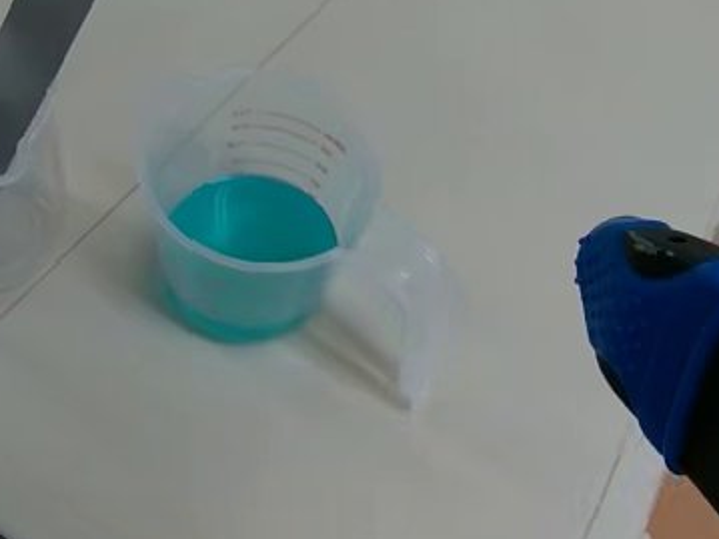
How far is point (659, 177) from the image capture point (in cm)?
45.4

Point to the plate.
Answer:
(11, 91)

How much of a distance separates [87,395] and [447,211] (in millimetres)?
200

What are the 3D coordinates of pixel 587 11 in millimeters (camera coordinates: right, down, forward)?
(153, -173, 521)

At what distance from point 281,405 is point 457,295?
0.344 ft

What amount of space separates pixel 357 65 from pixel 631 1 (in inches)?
8.39

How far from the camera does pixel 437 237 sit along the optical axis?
15.94 inches

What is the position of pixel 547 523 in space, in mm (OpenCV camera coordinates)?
(79, 107, 338)

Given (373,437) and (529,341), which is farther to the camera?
(529,341)

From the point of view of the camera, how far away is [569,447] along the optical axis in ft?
1.174

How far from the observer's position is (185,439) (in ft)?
1.075

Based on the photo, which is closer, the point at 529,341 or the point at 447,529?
the point at 447,529

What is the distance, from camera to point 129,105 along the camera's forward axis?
1.350 ft

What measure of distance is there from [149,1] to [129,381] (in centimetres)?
24.2

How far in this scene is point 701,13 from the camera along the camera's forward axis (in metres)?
0.539

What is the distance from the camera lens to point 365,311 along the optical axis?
1.199 ft

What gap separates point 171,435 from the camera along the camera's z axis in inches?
12.90

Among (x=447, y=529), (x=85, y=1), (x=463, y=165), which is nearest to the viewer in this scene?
(x=85, y=1)
